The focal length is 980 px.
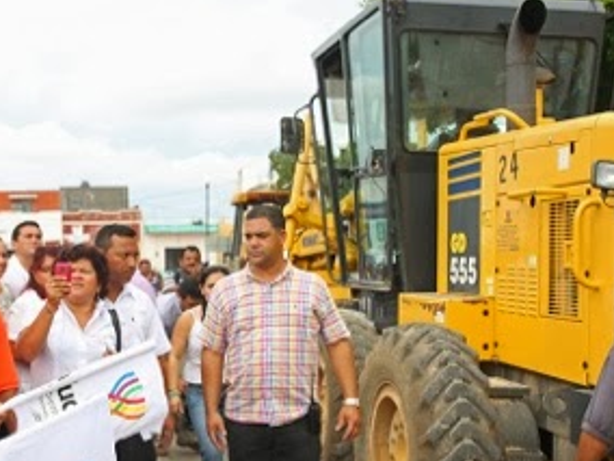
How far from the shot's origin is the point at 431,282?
6620 millimetres

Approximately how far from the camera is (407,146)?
6.45 meters

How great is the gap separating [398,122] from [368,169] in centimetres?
48

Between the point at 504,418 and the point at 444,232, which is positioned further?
the point at 444,232

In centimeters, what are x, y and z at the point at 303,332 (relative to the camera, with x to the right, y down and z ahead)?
(-2, 49, 471)

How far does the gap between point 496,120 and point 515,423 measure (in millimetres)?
2016

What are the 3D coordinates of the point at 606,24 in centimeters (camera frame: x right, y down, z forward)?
(199, -138, 703)

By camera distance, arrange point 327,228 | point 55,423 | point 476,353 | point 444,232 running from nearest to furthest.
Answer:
point 55,423 < point 476,353 < point 444,232 < point 327,228

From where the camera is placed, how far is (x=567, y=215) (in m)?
4.90

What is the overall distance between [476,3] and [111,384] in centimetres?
362

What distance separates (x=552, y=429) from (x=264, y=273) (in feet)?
5.05

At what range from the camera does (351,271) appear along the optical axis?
767 centimetres

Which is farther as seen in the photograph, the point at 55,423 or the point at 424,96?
the point at 424,96

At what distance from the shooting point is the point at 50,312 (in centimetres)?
462

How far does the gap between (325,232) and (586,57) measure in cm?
251

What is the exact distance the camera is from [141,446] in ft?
14.9

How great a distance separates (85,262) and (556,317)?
232 centimetres

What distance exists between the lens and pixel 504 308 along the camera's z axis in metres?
5.48

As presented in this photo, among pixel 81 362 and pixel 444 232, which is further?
pixel 444 232

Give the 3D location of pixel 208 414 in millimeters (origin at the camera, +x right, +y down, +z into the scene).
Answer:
(-485, 911, 4790)

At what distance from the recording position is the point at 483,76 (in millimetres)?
6531

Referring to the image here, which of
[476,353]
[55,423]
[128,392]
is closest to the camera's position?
[55,423]

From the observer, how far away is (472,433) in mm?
4684
